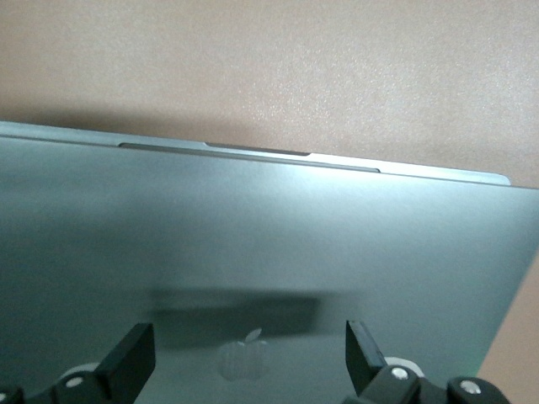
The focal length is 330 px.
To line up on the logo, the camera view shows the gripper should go down.
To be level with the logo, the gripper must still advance 2 centimetres.
